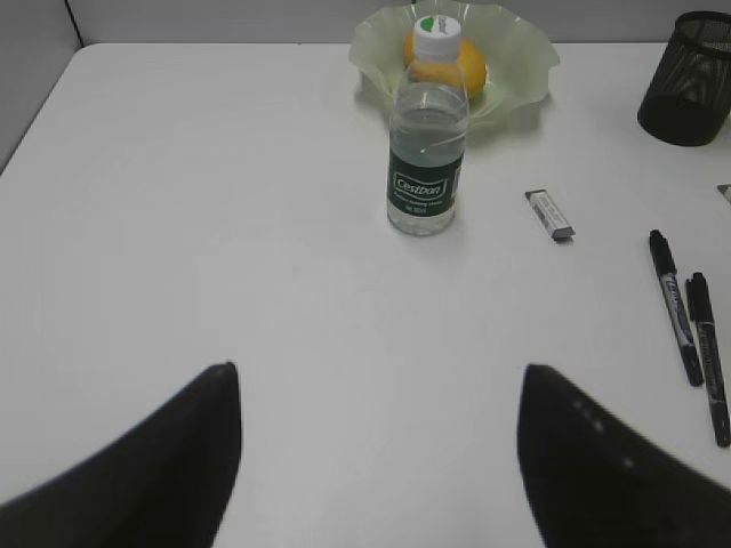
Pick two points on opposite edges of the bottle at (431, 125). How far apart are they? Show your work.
Real size: about 5.6 cm
Edges: (391, 119), (467, 131)
Size in the image = sqrt((467 - 391)^2 + (131 - 119)^2) = 77 px
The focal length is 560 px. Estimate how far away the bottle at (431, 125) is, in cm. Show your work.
Depth = focal length * real size / size in the image = 560 * 5.6 / 77 = 40.7 cm
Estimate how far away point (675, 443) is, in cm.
36.1
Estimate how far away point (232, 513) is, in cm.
32.9
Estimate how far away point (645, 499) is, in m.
0.071
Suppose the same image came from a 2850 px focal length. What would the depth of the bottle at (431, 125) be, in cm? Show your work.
Depth = focal length * real size / size in the image = 2850 * 5.6 / 77 = 207.3 cm
